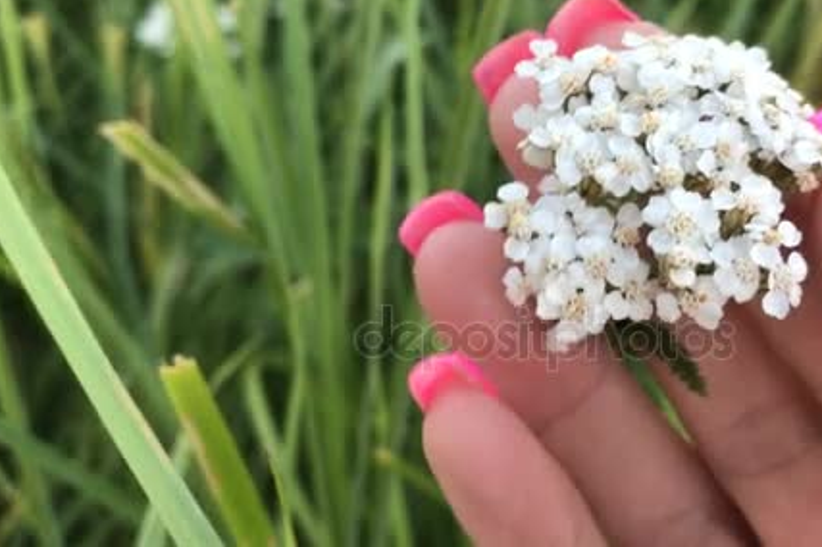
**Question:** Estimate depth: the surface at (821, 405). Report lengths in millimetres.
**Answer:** About 280 mm

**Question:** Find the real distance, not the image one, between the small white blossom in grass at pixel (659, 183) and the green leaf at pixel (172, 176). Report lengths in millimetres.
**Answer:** About 94 mm

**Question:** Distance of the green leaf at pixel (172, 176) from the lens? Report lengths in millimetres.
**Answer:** About 302 mm

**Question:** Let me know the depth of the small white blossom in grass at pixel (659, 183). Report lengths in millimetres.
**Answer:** About 246 mm

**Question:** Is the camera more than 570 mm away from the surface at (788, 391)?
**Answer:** No

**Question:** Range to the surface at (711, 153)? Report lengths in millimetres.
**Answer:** About 244 mm

